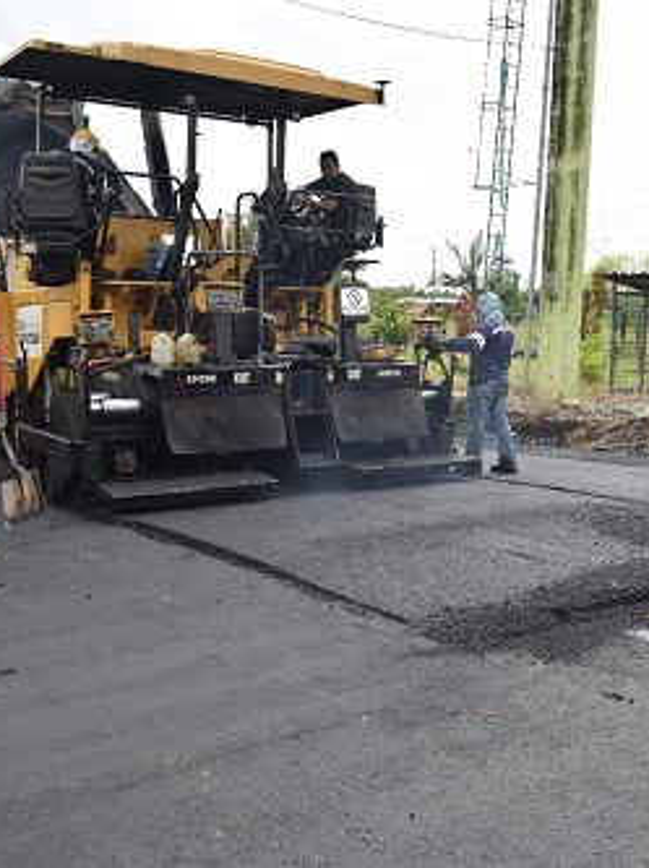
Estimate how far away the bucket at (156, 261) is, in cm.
874.2
